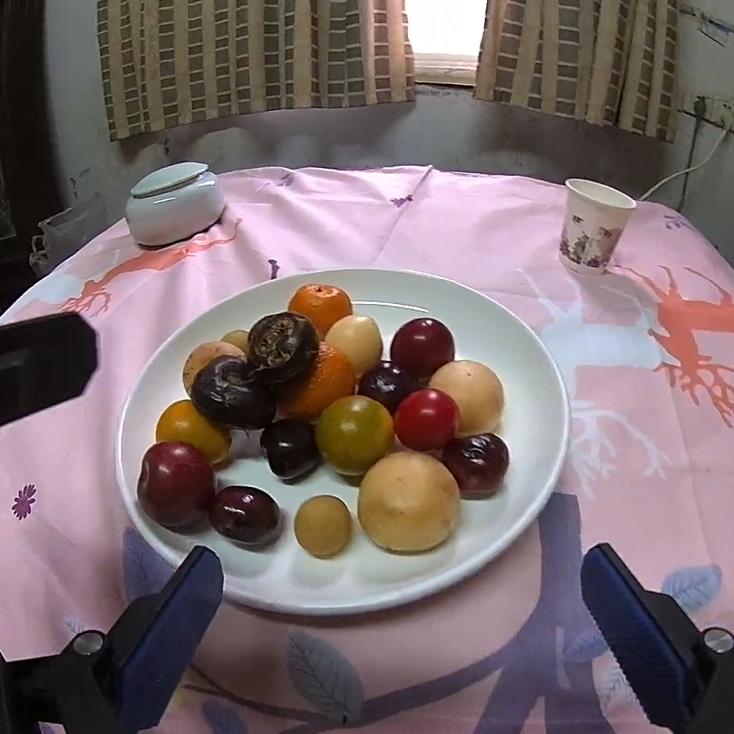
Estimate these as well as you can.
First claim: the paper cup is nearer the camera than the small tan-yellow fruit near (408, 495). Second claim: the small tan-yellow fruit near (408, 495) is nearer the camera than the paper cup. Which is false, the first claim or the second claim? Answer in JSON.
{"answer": "the first claim"}

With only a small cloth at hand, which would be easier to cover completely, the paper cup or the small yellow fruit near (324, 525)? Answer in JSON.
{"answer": "the small yellow fruit"}

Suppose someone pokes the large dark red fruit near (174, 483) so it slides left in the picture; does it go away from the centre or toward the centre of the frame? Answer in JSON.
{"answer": "away from the centre"}

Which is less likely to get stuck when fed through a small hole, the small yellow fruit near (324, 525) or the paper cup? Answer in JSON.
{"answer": "the small yellow fruit"}

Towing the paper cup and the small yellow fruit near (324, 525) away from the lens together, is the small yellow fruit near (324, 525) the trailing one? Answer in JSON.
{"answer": "yes"}

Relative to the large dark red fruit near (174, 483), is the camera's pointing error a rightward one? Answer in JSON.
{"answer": "yes"}

